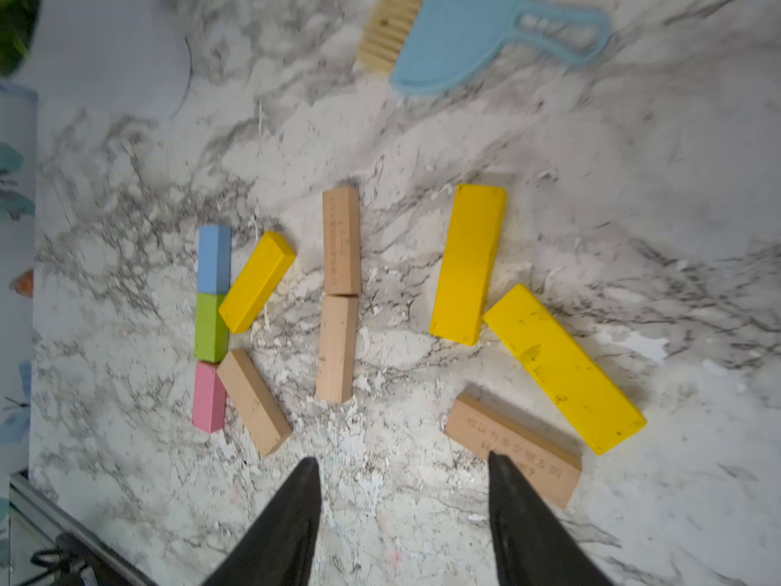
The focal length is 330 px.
Distance the end effector must still advance to come level with the long slanted yellow wooden bar at (x=564, y=367)? In mm, please.
Approximately 83 mm.
Left/right offset of the long slanted yellow wooden bar at (x=564, y=367) with respect to the end effector? In mm, please.
92 mm right, more or less.
